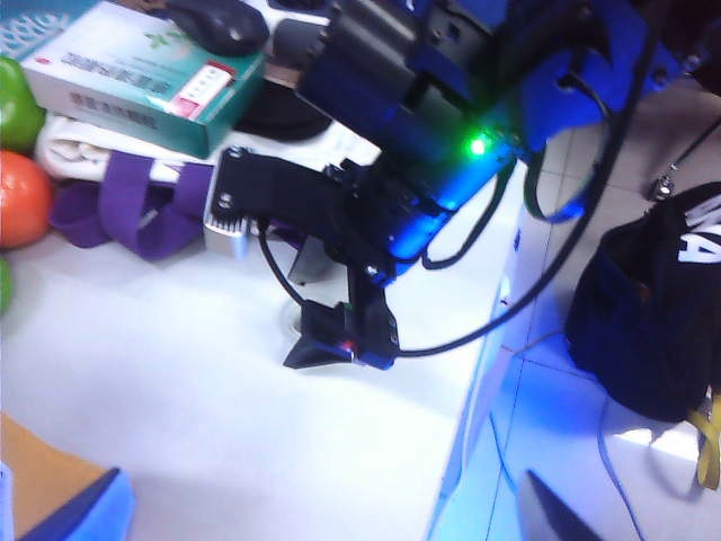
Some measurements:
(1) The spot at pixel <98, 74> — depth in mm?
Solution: About 384 millimeters.
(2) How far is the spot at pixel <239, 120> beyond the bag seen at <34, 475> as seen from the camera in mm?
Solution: It's 108 millimeters farther away.
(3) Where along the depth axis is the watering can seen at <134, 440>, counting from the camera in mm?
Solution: No watering can in view, so I can't say.
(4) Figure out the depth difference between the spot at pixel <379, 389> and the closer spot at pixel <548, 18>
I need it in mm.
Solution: It's 158 millimeters deeper.
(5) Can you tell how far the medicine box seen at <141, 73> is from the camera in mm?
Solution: 390 millimeters.
